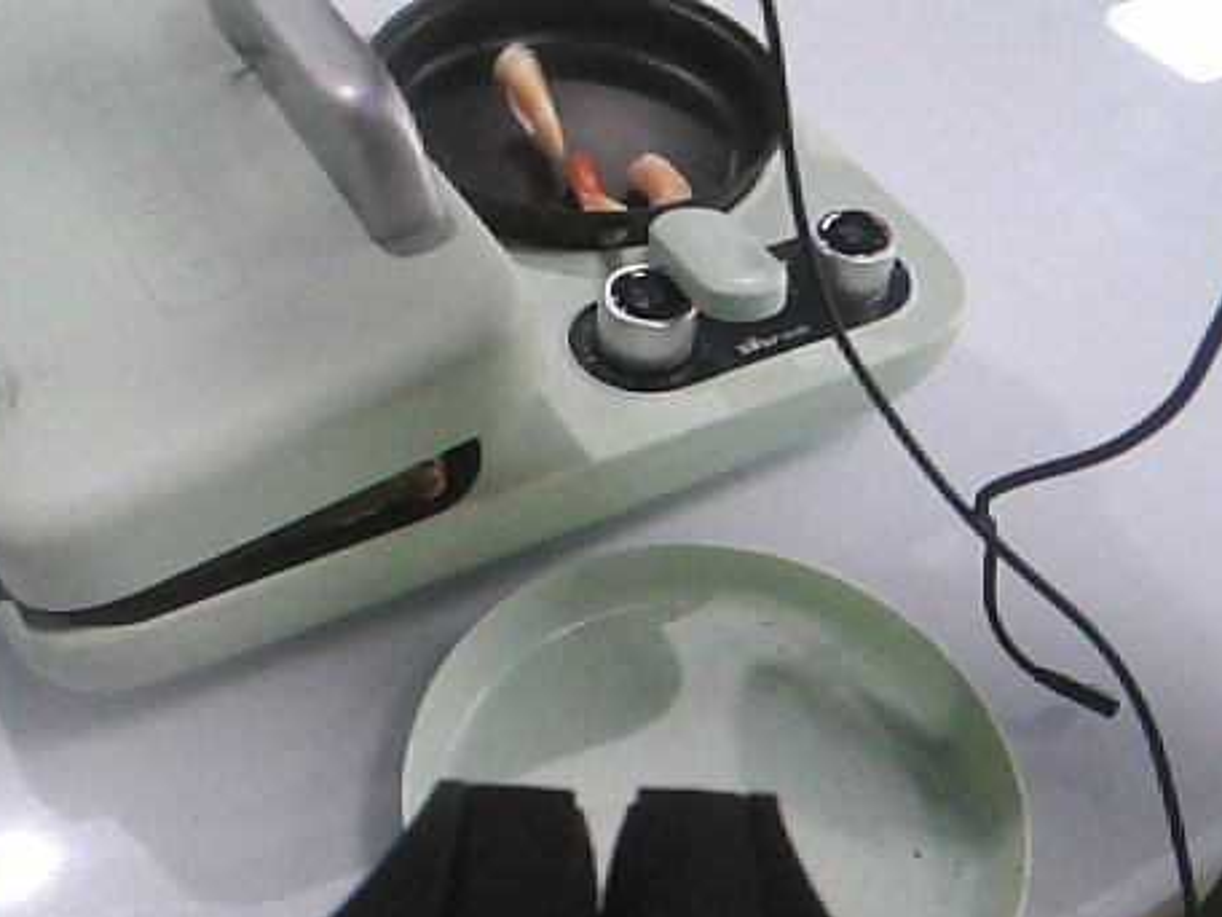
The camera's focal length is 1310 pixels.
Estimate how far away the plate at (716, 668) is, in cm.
39.4
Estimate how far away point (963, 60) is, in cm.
69.3
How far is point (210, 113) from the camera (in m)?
0.42
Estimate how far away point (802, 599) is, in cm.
44.7
